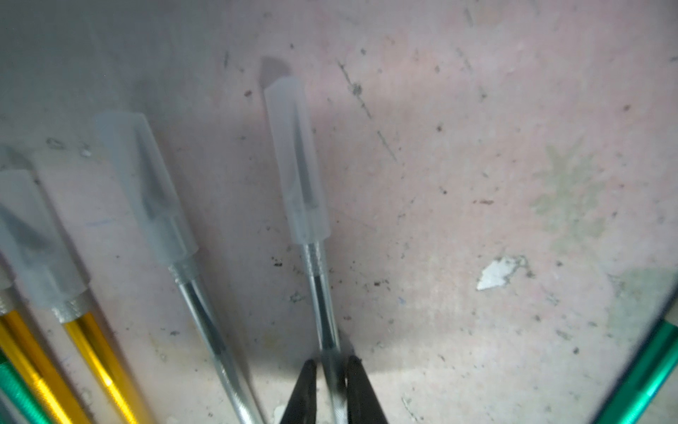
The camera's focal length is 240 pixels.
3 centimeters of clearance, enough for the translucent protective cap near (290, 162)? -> yep
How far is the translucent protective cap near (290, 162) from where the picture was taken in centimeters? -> 7.1 centimeters
